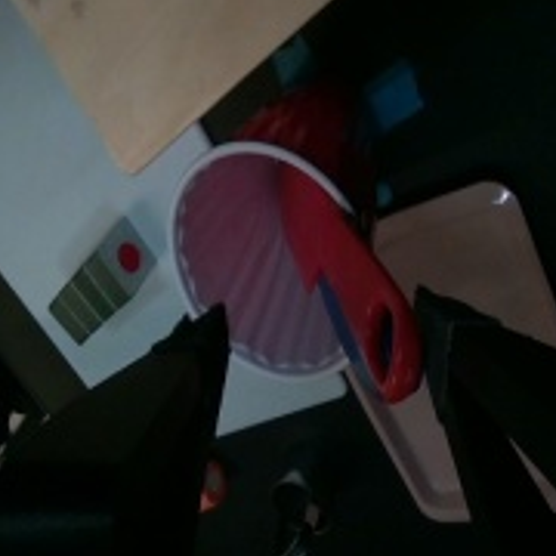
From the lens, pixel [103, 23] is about 18.4 centimetres away.
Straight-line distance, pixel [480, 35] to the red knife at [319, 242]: 12.2 centimetres.
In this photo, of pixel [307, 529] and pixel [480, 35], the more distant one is pixel [307, 529].
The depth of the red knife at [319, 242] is 19.9 centimetres.
